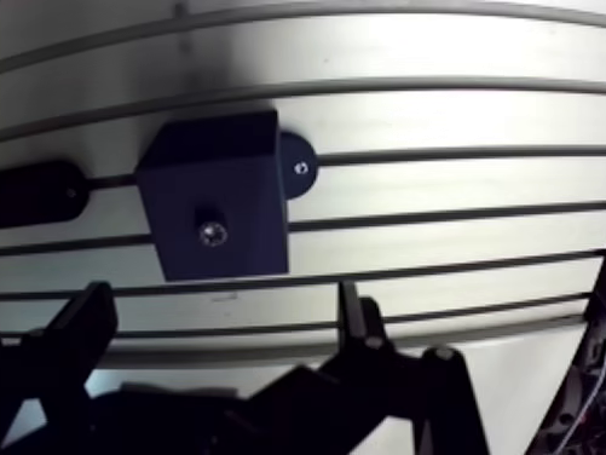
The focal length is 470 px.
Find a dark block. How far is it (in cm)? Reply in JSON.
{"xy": [207, 171], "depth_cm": 22.9}
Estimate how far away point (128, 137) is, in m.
0.289
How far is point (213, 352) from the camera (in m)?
0.403
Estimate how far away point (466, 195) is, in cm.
32.1
